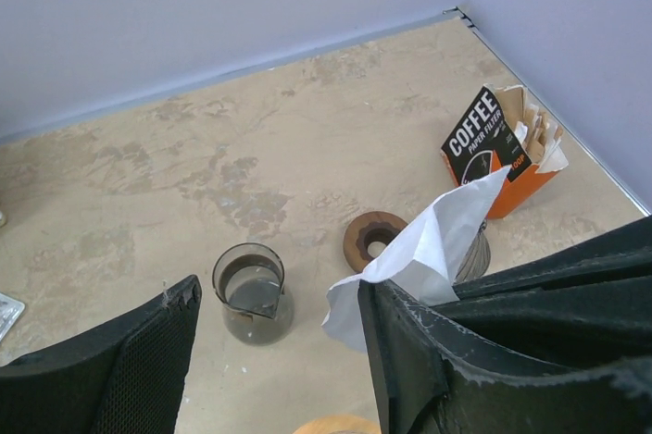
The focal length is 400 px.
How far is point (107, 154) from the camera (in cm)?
62.1
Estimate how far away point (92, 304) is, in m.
0.51
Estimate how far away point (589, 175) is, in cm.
62.5
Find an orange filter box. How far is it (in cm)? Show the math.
Location: (486, 146)
Opposite edges: (466, 111), (539, 188)
Span in pixels = √((539 − 466)² + (188 − 111)²) = 106 px
True span ≈ 14.3 cm
Distance = focal length × true span ÷ span in pixels = 400 × 14.3 ÷ 106 = 54.0 cm
